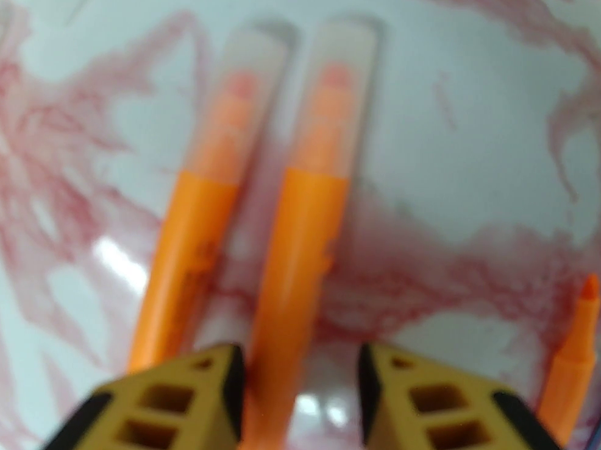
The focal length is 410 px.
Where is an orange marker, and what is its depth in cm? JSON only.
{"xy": [566, 387], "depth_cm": 8.8}
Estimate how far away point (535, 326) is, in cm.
9.9
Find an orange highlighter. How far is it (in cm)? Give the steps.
Location: (317, 179)
Edges: (270, 242), (332, 257)
Apparent size = √((332 − 270)² + (257 − 242)²) = 64 px
True size ≈ 1.5 cm
Distance from the camera = focal length × true size / apparent size = 410 × 1.5 / 64 = 9.6 cm
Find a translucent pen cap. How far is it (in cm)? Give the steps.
Location: (328, 131)
Edges: (306, 90), (365, 102)
Apparent size = √((365 − 306)² + (102 − 90)²) = 60 px
True size ≈ 1.5 cm
Distance from the camera = focal length × true size / apparent size = 410 × 1.5 / 60 = 10.2 cm
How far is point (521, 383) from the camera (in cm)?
9.9
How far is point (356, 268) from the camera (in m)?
0.10
